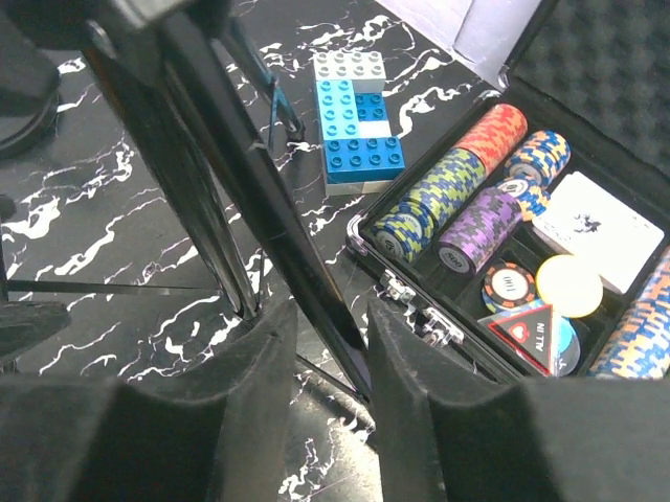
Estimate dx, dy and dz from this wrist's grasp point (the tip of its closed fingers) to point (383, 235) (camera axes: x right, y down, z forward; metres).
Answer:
(0.039, -0.035, 0.168)

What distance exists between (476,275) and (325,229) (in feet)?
0.424

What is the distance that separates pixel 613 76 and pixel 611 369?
0.227m

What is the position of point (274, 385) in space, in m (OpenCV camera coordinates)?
(-0.012, 0.026, 0.083)

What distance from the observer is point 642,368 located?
0.912 ft

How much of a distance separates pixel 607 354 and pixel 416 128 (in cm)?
25.2

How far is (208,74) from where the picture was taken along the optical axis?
0.068 meters

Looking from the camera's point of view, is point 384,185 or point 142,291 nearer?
point 142,291

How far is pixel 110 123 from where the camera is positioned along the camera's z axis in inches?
14.89

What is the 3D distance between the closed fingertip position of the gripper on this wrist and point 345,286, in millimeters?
186

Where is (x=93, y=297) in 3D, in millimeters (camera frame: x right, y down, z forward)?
(-188, 33, 317)

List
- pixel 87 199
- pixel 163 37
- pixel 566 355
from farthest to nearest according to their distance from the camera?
pixel 87 199, pixel 566 355, pixel 163 37

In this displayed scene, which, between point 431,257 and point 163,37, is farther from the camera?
point 431,257

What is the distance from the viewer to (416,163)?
0.341 meters

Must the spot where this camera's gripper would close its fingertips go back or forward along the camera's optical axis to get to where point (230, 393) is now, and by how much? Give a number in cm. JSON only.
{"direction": "back", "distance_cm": 8.3}

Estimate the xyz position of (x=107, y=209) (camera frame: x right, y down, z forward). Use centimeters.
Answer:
(-19.4, -3.9, 34.6)

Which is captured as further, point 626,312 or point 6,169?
point 6,169

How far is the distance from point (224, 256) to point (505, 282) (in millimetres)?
232

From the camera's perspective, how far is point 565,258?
326mm

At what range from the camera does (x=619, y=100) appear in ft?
1.085

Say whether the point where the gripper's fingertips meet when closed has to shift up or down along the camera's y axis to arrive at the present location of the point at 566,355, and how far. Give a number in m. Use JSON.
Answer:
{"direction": "down", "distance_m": 0.055}

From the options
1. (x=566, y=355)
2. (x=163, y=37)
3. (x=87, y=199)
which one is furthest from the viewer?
(x=87, y=199)

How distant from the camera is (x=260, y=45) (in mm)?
427

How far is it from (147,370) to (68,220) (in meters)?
0.148

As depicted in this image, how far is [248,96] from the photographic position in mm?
400

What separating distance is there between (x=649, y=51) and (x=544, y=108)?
8.1 centimetres

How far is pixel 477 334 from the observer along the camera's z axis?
0.289 m
